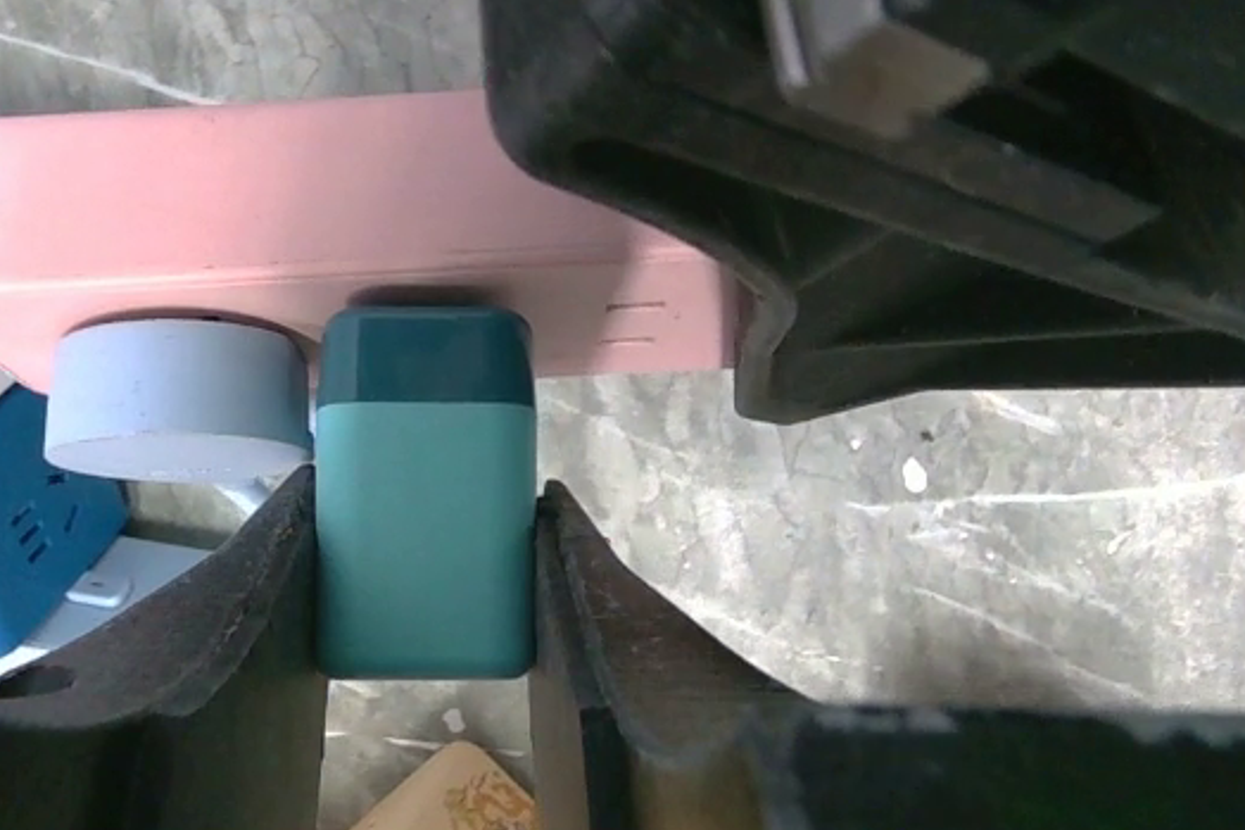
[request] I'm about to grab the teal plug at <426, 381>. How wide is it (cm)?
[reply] Maybe 2.5 cm.
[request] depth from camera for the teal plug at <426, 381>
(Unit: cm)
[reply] The depth is 12.1 cm.
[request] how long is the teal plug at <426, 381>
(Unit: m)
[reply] Roughly 0.043 m.
